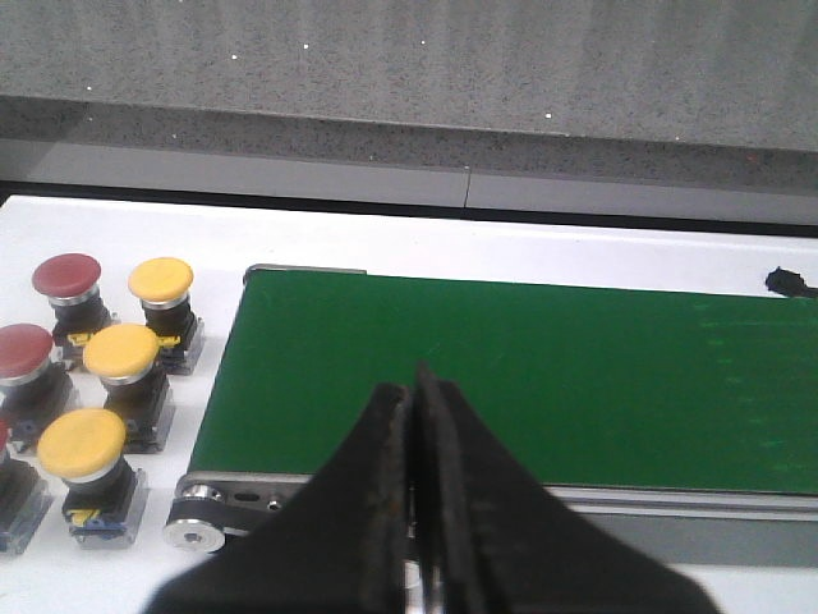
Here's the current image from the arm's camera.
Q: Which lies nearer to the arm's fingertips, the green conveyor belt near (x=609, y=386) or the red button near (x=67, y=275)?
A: the green conveyor belt
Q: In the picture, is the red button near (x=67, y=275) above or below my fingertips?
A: above
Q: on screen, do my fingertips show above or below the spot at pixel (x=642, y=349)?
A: below
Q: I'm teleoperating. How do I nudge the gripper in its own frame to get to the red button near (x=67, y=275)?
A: left: 20.8 cm; down: 6.3 cm; forward: 27.5 cm
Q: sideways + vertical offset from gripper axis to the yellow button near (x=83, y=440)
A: left: 15.4 cm; down: 10.7 cm
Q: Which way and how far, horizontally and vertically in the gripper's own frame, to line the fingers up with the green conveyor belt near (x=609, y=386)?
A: right: 11.6 cm; down: 11.0 cm
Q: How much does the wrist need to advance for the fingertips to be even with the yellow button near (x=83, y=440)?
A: 16.4 cm
